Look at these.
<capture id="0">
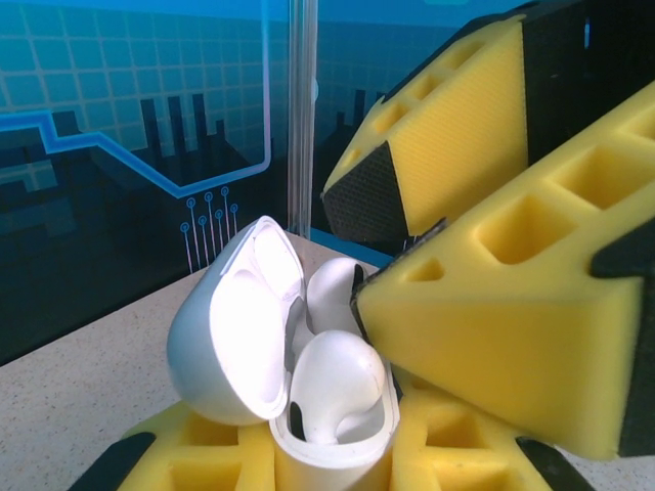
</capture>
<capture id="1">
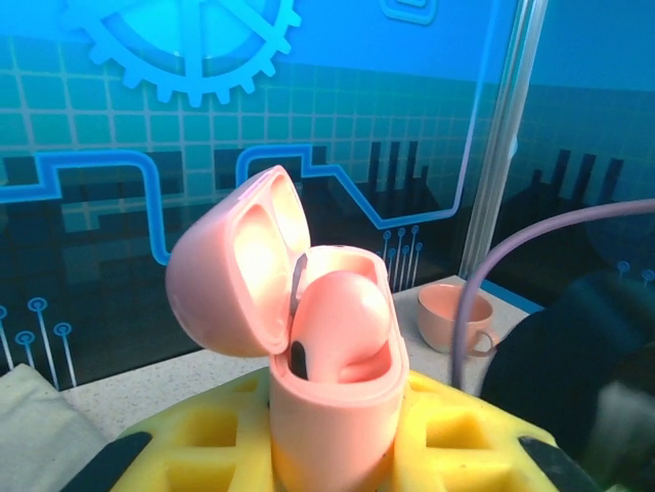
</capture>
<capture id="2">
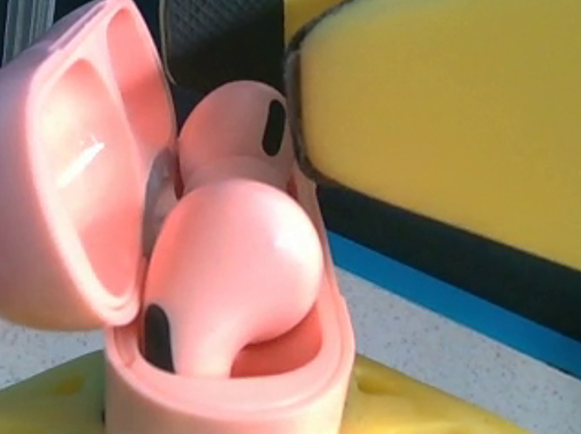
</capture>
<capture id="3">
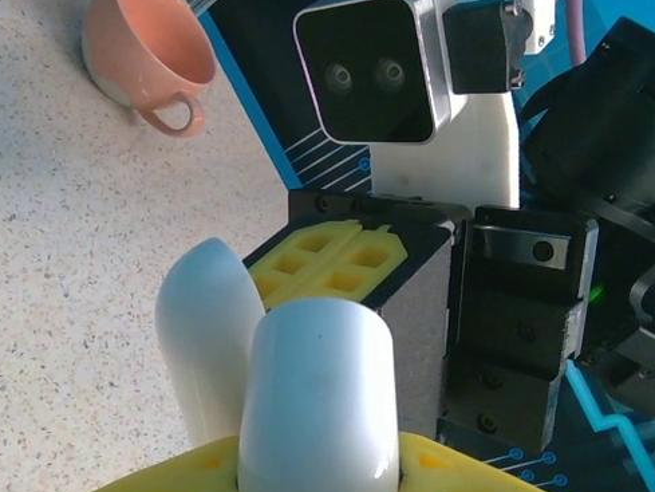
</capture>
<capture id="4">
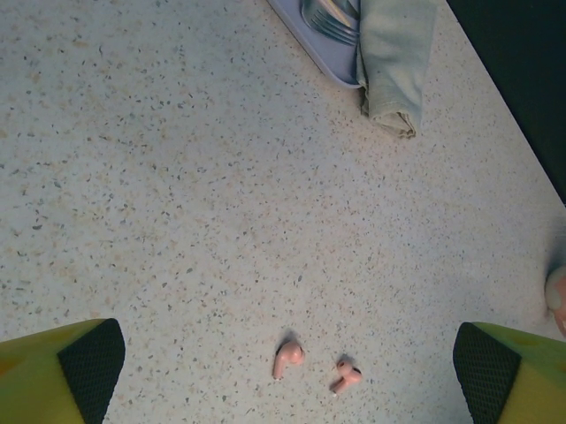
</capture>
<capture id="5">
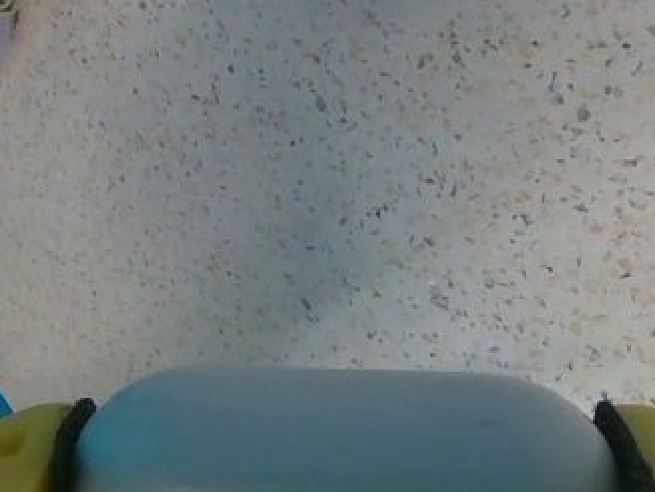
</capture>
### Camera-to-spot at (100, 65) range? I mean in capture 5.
31.0cm

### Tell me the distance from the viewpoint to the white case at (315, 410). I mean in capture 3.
6.0cm

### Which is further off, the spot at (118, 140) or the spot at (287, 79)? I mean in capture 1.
The spot at (287, 79)

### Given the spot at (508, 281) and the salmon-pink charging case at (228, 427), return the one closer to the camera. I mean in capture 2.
The salmon-pink charging case at (228, 427)

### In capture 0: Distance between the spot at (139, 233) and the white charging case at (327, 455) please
62.3cm

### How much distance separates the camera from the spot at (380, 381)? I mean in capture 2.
8.0cm

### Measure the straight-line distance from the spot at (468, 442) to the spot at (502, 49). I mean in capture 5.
13.4cm

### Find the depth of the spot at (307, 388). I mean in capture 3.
6.2cm

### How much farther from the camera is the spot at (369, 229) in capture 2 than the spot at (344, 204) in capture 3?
59.2cm

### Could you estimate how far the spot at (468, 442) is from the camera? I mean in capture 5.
8.1cm

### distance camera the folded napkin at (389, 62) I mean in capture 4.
31.4cm

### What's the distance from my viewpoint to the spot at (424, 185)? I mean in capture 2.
6.6cm

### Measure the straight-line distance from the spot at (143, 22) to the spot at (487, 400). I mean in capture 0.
61.5cm

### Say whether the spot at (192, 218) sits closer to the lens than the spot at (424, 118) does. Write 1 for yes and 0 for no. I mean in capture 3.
0

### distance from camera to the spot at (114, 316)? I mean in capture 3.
37.1cm

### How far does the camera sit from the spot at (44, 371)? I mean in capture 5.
51.6cm

